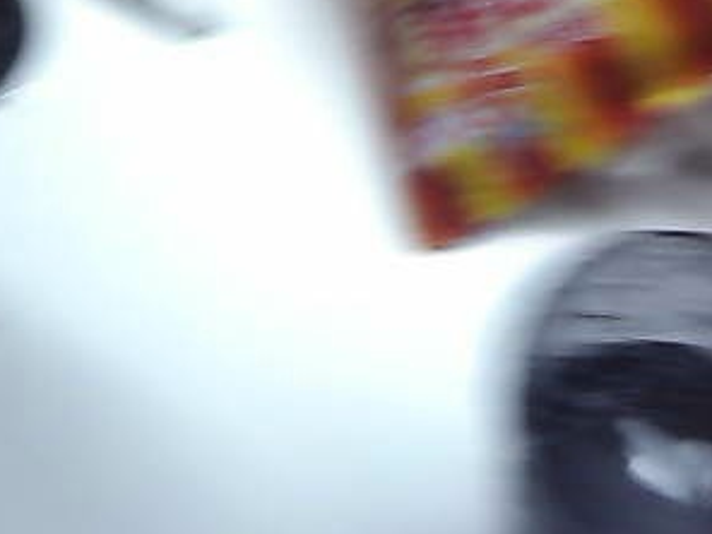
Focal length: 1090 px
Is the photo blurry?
Yes, the photo is blurry.
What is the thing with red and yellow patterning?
It looks like a colourful printed package, though it is too blurred to tell what it holds.
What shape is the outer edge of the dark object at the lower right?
Its visible outer edge is curved and rounded.
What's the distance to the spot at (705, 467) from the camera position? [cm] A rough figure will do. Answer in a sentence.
Measured from the camera, the spot at (705, 467) is 29 centimeters away.
